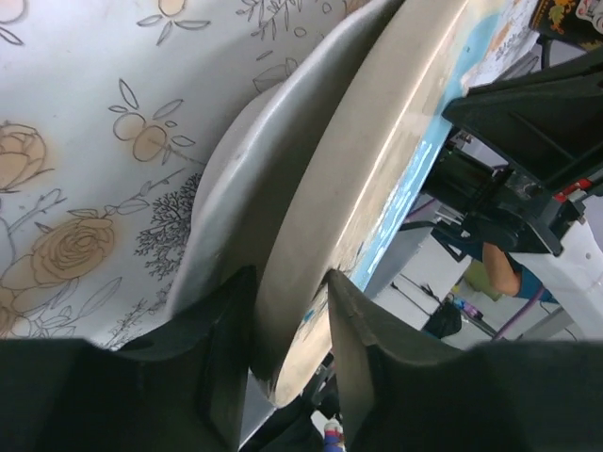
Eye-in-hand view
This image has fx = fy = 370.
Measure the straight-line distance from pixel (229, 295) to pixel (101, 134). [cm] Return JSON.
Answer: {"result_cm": 5.8}
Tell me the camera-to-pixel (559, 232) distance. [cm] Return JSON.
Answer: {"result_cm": 36.3}
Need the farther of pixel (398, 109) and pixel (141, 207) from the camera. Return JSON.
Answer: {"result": "pixel (141, 207)"}
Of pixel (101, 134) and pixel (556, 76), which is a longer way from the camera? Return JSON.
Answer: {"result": "pixel (556, 76)"}
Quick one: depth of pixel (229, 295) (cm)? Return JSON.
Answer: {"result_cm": 10.8}
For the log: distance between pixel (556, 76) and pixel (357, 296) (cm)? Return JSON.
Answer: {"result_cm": 19.9}
